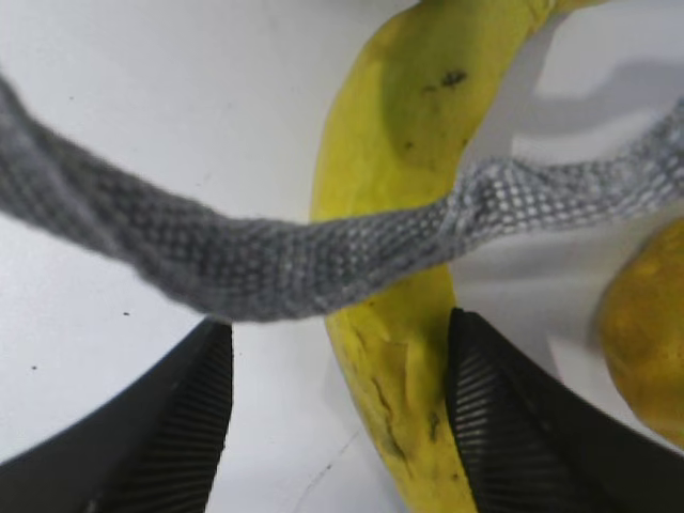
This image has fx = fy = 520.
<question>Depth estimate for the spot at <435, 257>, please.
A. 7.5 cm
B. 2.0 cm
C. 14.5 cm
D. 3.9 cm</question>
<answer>A. 7.5 cm</answer>
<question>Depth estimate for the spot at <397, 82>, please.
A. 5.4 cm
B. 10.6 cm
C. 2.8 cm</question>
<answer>B. 10.6 cm</answer>
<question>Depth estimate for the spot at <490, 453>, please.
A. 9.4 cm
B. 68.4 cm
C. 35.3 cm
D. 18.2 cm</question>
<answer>A. 9.4 cm</answer>
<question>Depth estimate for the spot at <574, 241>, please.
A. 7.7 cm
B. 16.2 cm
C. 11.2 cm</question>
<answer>B. 16.2 cm</answer>
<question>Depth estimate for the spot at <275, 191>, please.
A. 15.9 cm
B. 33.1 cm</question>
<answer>A. 15.9 cm</answer>
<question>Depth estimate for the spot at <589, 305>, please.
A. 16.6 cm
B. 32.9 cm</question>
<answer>A. 16.6 cm</answer>
